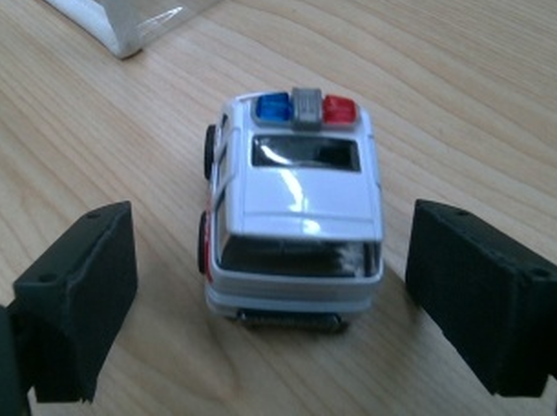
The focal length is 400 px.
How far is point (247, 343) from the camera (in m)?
0.097
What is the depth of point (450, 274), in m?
0.075
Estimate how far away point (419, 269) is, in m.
0.086
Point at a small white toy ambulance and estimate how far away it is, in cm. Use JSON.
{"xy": [291, 230], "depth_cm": 7.8}
